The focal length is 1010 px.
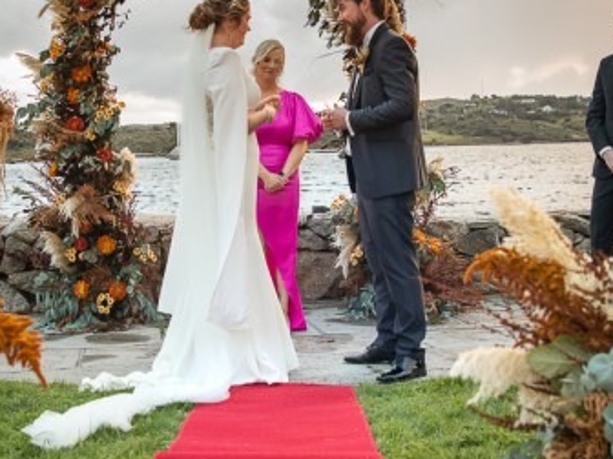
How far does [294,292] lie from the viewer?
25.9 ft

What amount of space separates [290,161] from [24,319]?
5.07 m

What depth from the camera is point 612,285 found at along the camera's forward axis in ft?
9.93

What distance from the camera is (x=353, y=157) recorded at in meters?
6.19

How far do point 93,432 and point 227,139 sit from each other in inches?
77.7

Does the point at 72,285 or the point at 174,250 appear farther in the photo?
the point at 72,285

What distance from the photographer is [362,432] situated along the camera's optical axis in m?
4.71

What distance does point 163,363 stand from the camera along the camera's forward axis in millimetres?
5914

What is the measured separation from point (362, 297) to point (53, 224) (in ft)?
8.54

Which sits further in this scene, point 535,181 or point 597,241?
point 535,181

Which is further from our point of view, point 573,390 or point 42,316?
point 42,316

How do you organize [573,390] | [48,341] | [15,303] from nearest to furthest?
[573,390] → [48,341] → [15,303]

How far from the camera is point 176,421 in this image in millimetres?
5005

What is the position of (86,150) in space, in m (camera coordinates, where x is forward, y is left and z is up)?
(8.02, 1.77, 0.64)

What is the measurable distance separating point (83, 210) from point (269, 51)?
1.92m

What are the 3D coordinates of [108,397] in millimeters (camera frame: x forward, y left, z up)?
(5095, 1007, -858)

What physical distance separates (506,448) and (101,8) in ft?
16.7

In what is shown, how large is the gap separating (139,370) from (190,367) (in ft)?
2.18

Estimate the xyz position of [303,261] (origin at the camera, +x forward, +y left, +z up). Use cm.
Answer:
(938, 3, -30)

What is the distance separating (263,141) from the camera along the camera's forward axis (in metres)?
7.84

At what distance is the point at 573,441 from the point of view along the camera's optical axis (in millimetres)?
2994

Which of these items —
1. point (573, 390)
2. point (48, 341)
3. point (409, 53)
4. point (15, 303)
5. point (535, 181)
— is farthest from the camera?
point (535, 181)

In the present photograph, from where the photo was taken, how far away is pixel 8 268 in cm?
893
